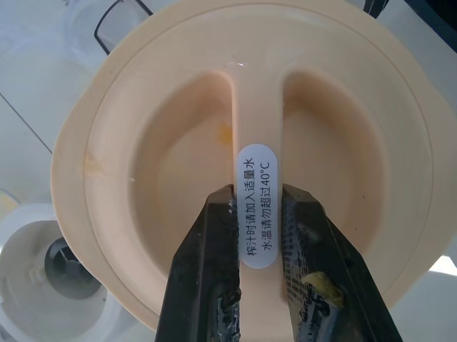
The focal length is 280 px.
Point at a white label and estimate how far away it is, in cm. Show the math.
Position in the image: (255, 162)
Opposite edges: (257, 144), (257, 268)
Size in pixels = 268 - 144 = 124 px
Actual size: about 4.0 cm
Distance = focal length * actual size / size in pixels = 280 * 4.0 / 124 = 9.0 cm
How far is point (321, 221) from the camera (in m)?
0.073
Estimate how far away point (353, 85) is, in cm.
9.8
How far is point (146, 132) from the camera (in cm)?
10.0
